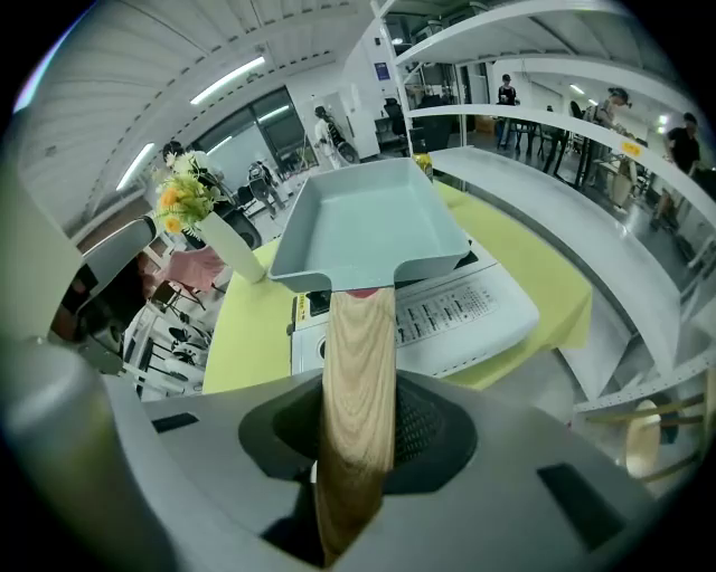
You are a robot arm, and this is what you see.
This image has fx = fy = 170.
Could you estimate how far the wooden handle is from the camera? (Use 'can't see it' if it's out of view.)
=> Approximately 3.2 inches.
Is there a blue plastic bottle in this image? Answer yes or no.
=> No.
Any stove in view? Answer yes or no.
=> Yes.
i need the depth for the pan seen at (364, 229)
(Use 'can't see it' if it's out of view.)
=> Approximately 6.8 inches.
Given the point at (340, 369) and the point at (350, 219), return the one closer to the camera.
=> The point at (340, 369).
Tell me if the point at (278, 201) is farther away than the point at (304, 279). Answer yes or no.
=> Yes.
